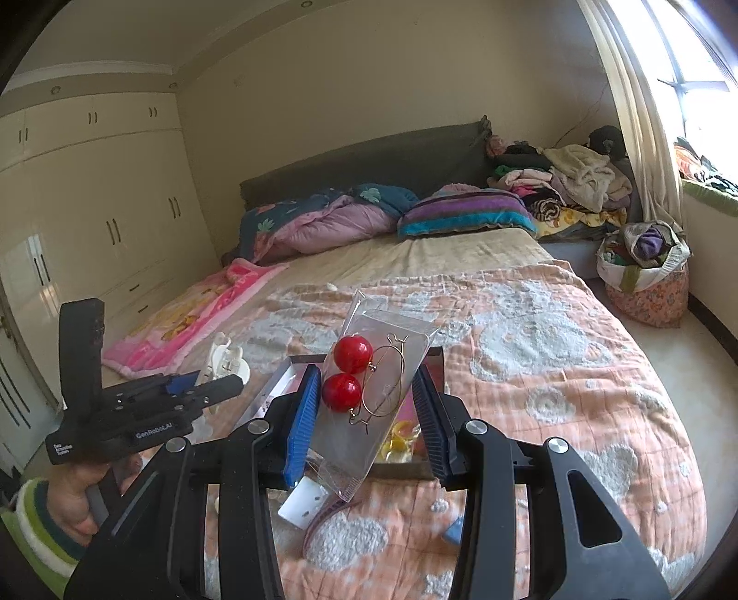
Which object has the greater depth, the spot at pixel (582, 244) or the white card at (302, 503)?
Answer:
The spot at pixel (582, 244).
Which object has the greater depth, the spot at pixel (372, 414) or the spot at pixel (402, 541)?
Answer:
The spot at pixel (402, 541).
Which object has the greater depth, the spot at pixel (558, 112) or the spot at pixel (412, 289)?
Answer:
The spot at pixel (558, 112).
Which object has the greater depth, the spot at pixel (269, 187) or the spot at pixel (526, 272)?
Answer:
The spot at pixel (269, 187).
